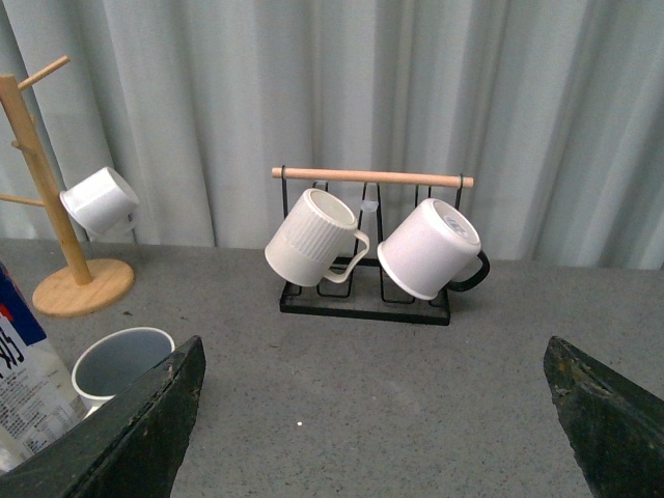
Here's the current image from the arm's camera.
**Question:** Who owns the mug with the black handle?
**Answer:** I can't tell from the photo who owns it.

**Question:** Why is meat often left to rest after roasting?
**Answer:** Resting helps the meat hold on to its juices when it is sliced.

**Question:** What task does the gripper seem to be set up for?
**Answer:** It seems to be for handling mugs, perhaps placing them on or taking them off a rack or stand.

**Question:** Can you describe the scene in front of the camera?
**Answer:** Several light-coloured mugs are arranged on a dark grey surface in front of a pale grey curtain. Two rest on a black rack with a wooden bar, one hangs from a wooden stand on the left, and another sits near the front left. Dark gripper fingers reach in from the lower corners.

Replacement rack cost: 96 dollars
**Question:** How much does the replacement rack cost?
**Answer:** 96 dollars

**Question:** I'd like to know the distance between the spot at pixel (460, 44) and the white ribbed mug at pixel (313, 239). Report lengths in cm. Just the number.
**Answer:** 31.8

